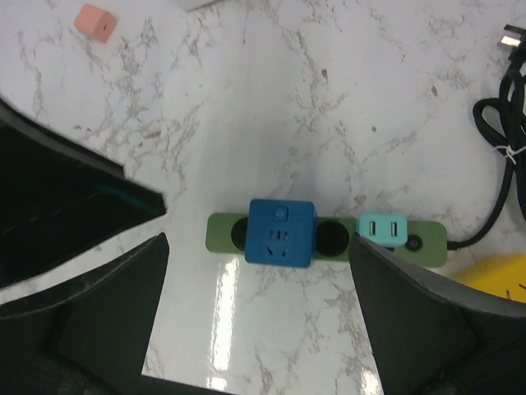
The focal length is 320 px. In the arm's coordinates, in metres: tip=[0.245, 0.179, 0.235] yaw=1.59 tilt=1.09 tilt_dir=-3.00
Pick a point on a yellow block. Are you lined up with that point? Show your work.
Yellow block: at (499, 275)
Spot straight below the gripper: (295, 254)
Offset right in the picture ≈ 0.169 m
Offset up in the picture ≈ -0.019 m
Picture right, in the arm's axes = (cos(yaw), sin(yaw)) = (cos(1.59), sin(1.59)) = (-0.019, 1.000)
Picture up, in the arm's axes = (-sin(yaw), cos(yaw)) = (-1.000, -0.019)
Move = offset right × picture right + offset up × picture up = 0.169 × (-0.019, 1.000) + (-0.019) × (-1.000, -0.019) = (0.016, 0.169) m
New position = tip + move = (0.245, 0.179) + (0.016, 0.169) = (0.261, 0.348) m
Distance to move = √(0.016² + 0.169²) = 0.170 m
Lined up (within 0.02 m)? 0.170 ≥ 0.02, so no
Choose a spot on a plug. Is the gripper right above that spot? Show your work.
Plug: at (386, 230)
Spot straight below the gripper: (295, 254)
Offset right in the picture ≈ 0.078 m
Offset up in the picture ≈ 0.020 m
Picture right, in the arm's axes = (cos(yaw), sin(yaw)) = (cos(1.59), sin(1.59)) = (-0.019, 1.000)
Picture up, in the arm's axes = (-sin(yaw), cos(yaw)) = (-1.000, -0.019)
Move = offset right × picture right + offset up × picture up = 0.078 × (-0.019, 1.000) + 0.020 × (-1.000, -0.019) = (-0.021, 0.078) m
New position = tip + move = (0.245, 0.179) + (-0.021, 0.078) = (0.224, 0.257) m
Distance to move = √((-0.021)² + 0.078²) = 0.081 m
Lined up (within 0.02 m)? 0.081 ≥ 0.02, so no
